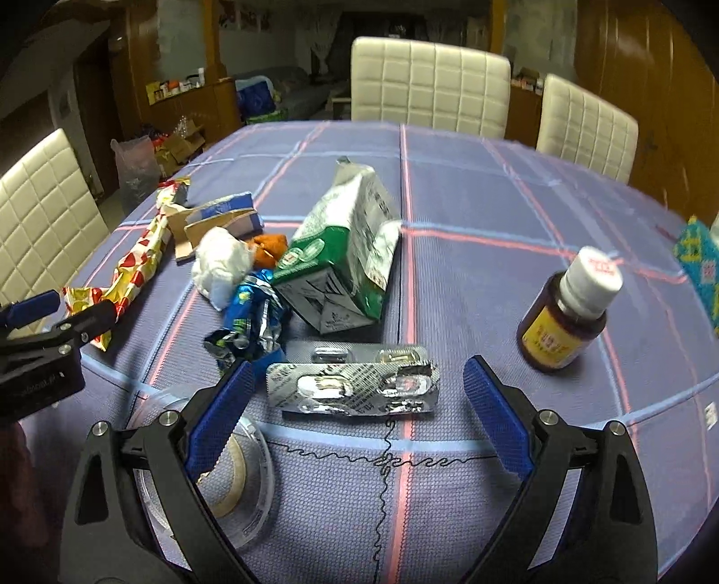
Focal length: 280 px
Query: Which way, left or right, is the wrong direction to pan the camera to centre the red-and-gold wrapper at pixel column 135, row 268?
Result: right
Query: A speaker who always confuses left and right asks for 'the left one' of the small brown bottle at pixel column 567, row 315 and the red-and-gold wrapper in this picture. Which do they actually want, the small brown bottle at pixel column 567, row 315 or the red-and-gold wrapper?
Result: the small brown bottle
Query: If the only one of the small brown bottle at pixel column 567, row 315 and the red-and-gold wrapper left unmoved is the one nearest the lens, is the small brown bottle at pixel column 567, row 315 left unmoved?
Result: yes
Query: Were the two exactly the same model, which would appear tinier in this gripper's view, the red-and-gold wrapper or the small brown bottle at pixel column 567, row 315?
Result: the red-and-gold wrapper
